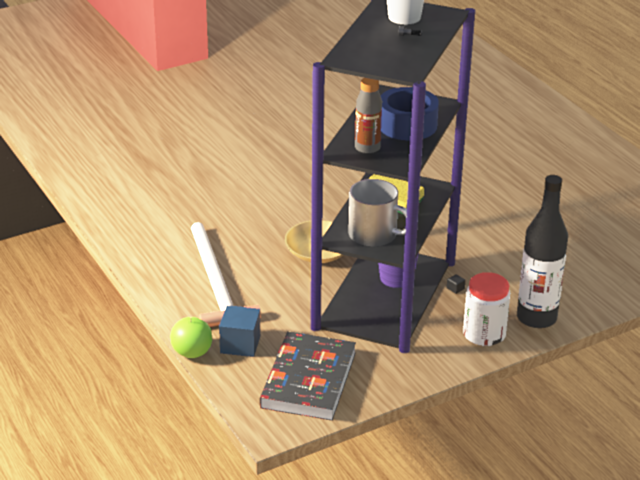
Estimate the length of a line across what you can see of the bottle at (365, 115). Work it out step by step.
Real span ≈ 4.2 cm
Endpoints: (356, 115), (381, 116)
Span in pixels = sqrt((381 - 356)^2 + (116 - 115)^2) = 25 px
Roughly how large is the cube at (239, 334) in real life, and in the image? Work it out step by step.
Real span ≈ 8.4 cm
Endpoints: (237, 354), (242, 307)
Span in pixels = sqrt((242 - 237)^2 + (354 - 307)^2) = 47 px
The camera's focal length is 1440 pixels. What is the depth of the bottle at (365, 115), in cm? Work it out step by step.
Distance = focal length * real span / span in pixels = 1440 * 4.2 / 25 = 241.9 cm
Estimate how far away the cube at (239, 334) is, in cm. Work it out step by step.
Distance = focal length * real span / span in pixels = 1440 * 8.4 / 47 = 257.4 cm
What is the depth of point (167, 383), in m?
3.668
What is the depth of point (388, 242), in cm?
253.3
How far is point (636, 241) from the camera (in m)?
2.873
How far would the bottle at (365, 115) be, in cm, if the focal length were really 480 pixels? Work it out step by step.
Distance = focal length * real span / span in pixels = 480 * 4.2 / 25 = 80.6 cm
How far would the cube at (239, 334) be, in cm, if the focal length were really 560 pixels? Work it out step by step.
Distance = focal length * real span / span in pixels = 560 * 8.4 / 47 = 100.1 cm
